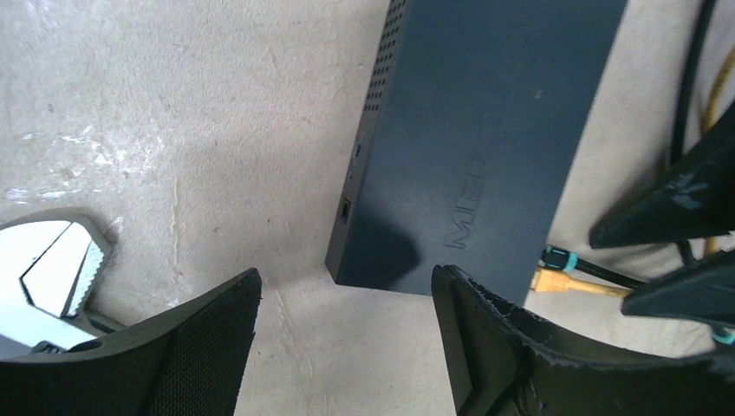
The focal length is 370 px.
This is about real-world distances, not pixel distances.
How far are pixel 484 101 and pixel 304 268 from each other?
10.7 cm

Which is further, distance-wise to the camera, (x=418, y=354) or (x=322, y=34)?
(x=418, y=354)

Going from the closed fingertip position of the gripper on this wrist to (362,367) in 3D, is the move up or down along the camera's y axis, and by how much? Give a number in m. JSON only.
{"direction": "down", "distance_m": 0.059}

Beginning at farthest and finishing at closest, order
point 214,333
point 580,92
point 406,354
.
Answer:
point 406,354 > point 580,92 > point 214,333

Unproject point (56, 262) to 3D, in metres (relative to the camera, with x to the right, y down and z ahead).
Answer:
(-0.112, 0.018, 0.130)

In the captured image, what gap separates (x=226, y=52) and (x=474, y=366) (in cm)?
14.0

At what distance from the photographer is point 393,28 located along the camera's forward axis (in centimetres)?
14.5

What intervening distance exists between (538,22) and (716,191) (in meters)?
0.133

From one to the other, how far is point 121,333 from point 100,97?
0.095m

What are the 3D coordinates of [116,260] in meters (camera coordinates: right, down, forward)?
(-0.103, 0.020, 0.148)

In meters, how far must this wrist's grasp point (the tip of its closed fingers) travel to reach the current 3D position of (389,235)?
0.021

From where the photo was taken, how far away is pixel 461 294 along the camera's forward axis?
11.7cm

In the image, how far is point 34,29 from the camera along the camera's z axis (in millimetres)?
123

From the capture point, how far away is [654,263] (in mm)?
249

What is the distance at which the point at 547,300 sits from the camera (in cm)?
22.6

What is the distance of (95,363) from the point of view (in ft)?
0.187

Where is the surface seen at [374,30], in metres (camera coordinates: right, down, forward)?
(0.000, -0.076, 0.157)

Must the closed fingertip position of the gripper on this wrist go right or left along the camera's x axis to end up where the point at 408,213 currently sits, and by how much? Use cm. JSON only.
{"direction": "right", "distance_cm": 2.3}

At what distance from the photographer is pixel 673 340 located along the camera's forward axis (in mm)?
277

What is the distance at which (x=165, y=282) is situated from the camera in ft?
0.510

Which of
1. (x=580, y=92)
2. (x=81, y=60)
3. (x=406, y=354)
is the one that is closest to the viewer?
(x=81, y=60)

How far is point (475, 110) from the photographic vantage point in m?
0.153

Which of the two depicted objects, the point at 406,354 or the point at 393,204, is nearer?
the point at 393,204

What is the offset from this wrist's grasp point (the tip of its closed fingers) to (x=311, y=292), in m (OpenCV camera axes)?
(-0.021, 0.014, 0.029)

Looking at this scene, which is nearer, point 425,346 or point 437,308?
point 437,308

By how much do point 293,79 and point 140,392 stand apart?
0.400ft
